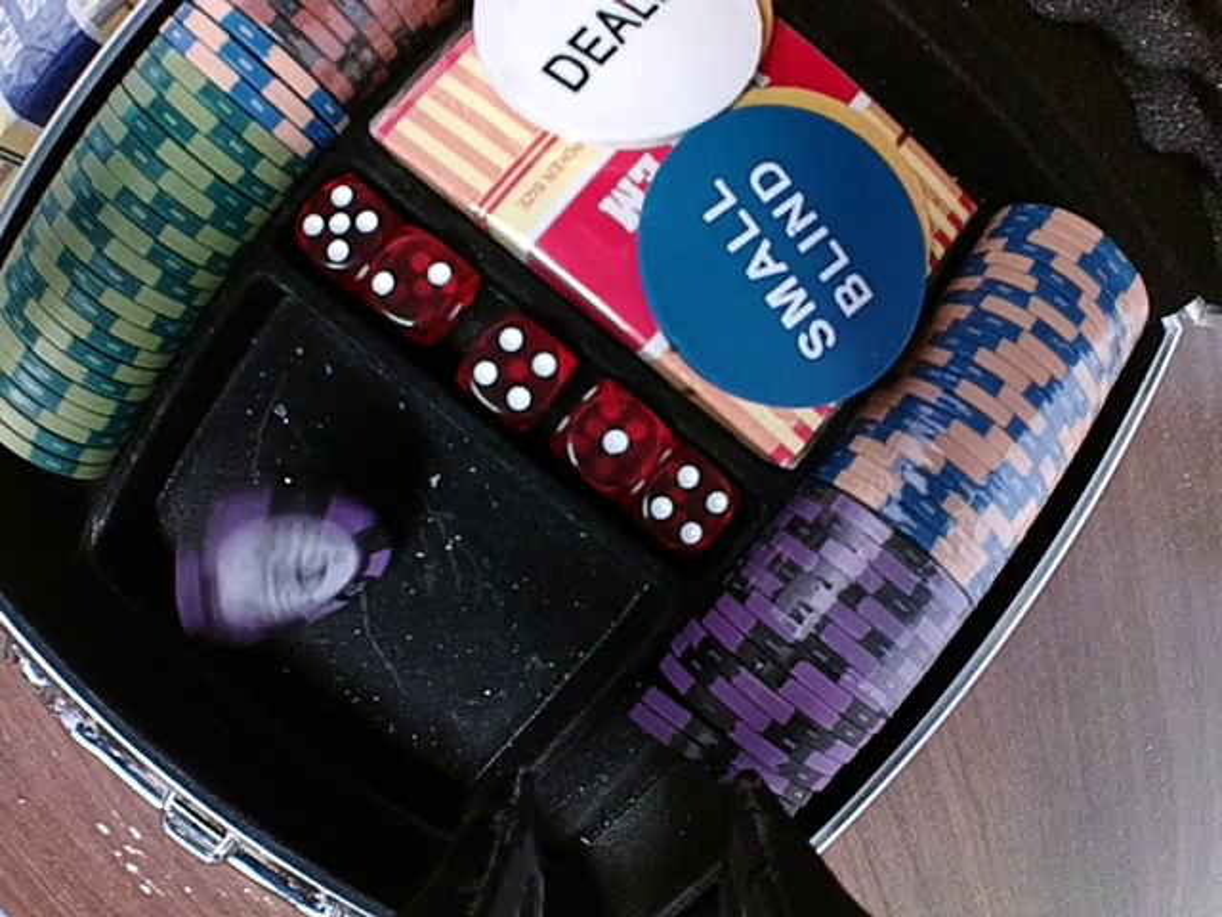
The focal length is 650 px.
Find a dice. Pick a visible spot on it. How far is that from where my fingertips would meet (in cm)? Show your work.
Where the fingertips would meet: pixel (631, 801), depth ~ 9.2 cm
Dice: pixel (516, 371), depth ~ 10.5 cm
Forward = object depth - fingertip depth = 10.5 - 9.2 = 1.3 cm
Right of the fingertips ~ -1.9 cm
Down from the fingertips ~ -6.8 cm
Total distance = sqrt(forward**2 + right**2 + down**2) = sqrt(1.3**2 + (-1.9)**2 + (-6.8)**2) = 7.2 cm
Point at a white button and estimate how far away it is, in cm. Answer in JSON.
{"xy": [631, 71], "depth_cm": 8.9}
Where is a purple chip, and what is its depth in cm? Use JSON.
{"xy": [281, 554], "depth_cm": 11.0}
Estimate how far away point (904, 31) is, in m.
0.087
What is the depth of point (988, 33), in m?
0.085
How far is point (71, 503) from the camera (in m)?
0.100
